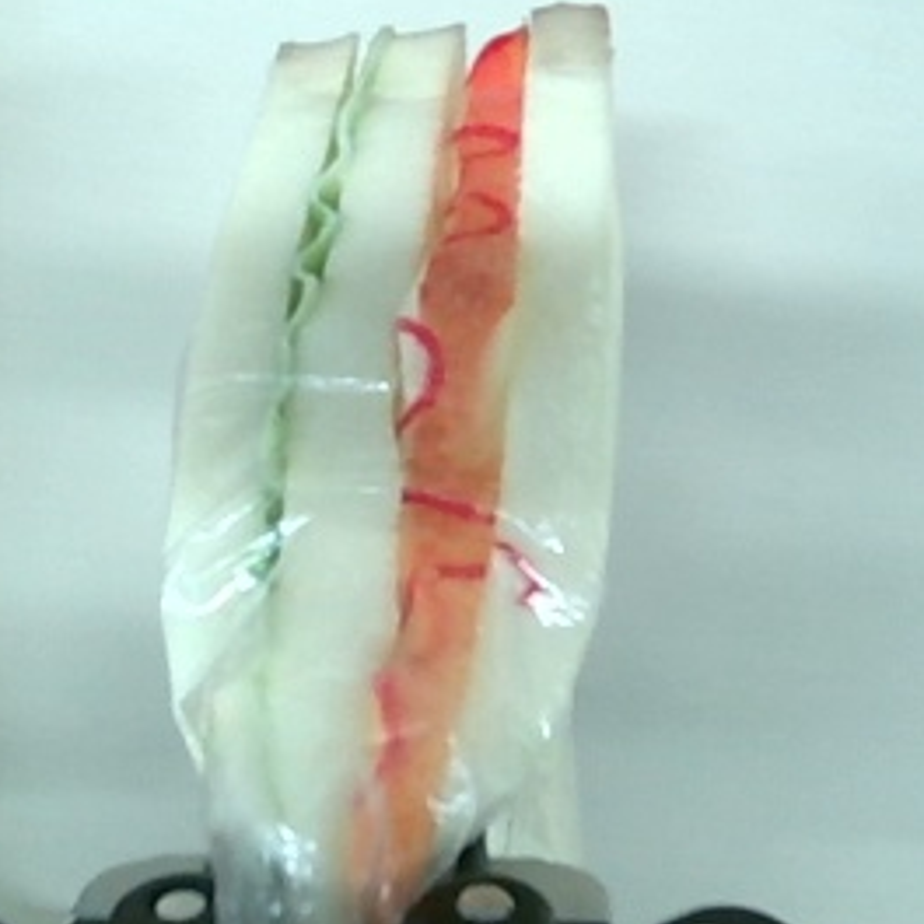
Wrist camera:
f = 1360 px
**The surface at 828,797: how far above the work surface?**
0.0 inches

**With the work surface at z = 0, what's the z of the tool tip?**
5.0 inches

